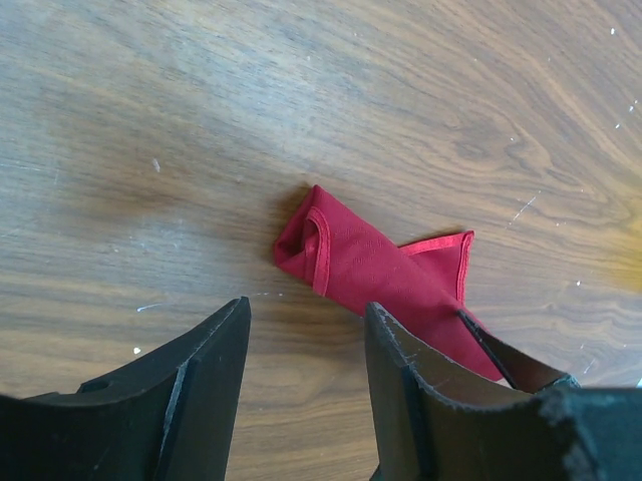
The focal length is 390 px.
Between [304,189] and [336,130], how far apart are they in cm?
3.8

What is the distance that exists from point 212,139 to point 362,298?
0.425ft

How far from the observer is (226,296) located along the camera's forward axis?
227 millimetres

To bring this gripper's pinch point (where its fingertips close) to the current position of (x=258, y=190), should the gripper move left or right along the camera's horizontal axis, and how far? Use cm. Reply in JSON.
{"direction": "left", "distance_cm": 2.9}

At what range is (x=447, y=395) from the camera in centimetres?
6.5

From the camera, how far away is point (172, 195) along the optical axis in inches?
7.54

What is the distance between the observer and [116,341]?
0.678 ft

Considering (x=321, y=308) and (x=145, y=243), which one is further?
(x=321, y=308)

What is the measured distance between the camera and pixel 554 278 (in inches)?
15.41

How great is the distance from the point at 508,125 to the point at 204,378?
272mm

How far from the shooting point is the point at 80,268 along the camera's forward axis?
0.185 metres

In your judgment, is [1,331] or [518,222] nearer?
[1,331]

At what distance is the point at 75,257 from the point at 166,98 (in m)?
0.085

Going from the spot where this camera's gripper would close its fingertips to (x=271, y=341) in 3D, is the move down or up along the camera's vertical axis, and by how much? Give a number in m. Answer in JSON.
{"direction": "down", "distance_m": 0.039}

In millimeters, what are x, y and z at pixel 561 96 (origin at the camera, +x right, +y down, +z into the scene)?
(178, -112, 294)

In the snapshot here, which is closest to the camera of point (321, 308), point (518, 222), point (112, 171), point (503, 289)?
point (112, 171)

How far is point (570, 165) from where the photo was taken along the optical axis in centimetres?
33.2

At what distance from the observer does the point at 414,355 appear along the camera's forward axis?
0.092m

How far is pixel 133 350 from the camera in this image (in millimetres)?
213

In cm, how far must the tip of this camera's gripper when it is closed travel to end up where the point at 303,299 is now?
10.6

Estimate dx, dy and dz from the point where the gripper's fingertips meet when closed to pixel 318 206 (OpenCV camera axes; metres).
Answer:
(0.003, -0.045, 0.066)

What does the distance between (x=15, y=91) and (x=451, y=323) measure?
0.280 m

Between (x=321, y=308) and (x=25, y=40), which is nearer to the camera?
(x=25, y=40)

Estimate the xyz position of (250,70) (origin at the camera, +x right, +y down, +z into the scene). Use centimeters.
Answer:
(-3.7, -8.3, 18.6)

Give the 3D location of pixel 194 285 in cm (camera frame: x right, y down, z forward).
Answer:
(-7.3, 2.3, 21.5)

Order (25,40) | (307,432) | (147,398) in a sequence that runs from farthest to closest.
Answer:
(307,432) > (25,40) > (147,398)

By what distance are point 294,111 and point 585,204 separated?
30.9 centimetres
